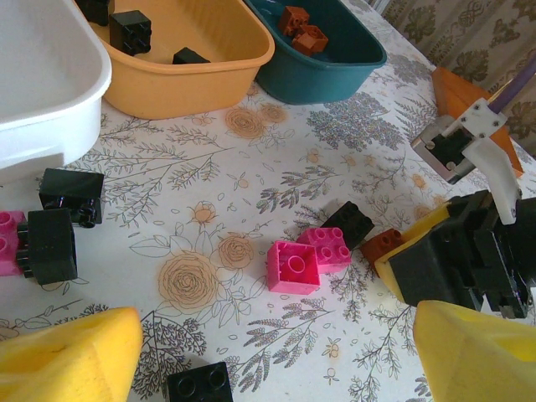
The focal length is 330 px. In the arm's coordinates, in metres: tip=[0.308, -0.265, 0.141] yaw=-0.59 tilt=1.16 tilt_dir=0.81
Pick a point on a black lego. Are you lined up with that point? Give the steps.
Black lego: pixel (198, 386)
Where the gripper would land if lowered straight down: (205, 384)
Offset right in the picture ≈ -0.003 m
Offset up in the picture ≈ -0.002 m
Picture right, in the arm's axes = (cos(yaw), sin(yaw)) = (cos(-0.59), sin(-0.59)) = (0.831, -0.556)
Picture up, in the arm's axes = (-sin(yaw), cos(yaw)) = (0.556, 0.831)
Move = offset right · picture right + offset up · picture up = -0.003 · (0.831, -0.556) + (-0.002) · (0.556, 0.831) = (-0.004, 0.000) m
Goal = tip + move = (0.308, -0.265) + (-0.004, 0.000) = (0.304, -0.265) m
Distance to move = √((-0.004)² + 0.000²) = 0.004 m
Lined up (within 0.02 m)? 0.004 < 0.02, so yes
